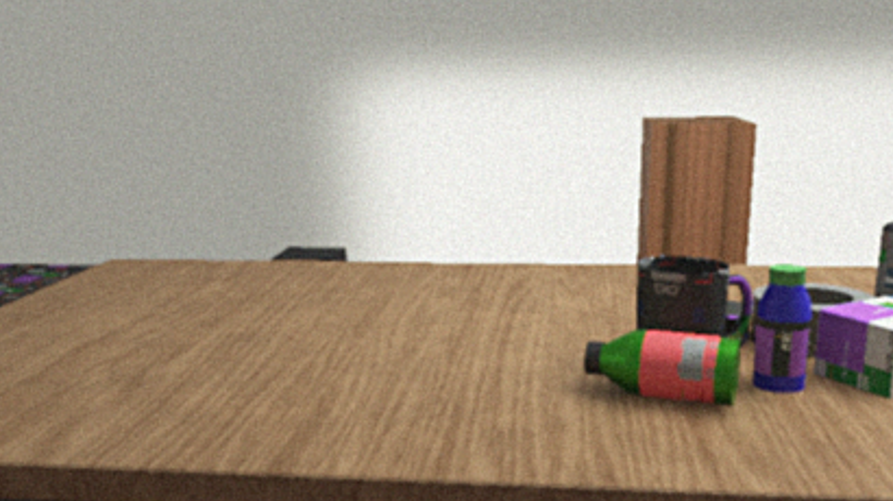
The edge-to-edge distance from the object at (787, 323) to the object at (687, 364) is 25 mm.
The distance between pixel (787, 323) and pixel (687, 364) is 101 mm.
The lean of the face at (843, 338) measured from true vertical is 0°.
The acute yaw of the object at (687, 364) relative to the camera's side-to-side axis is 23°.
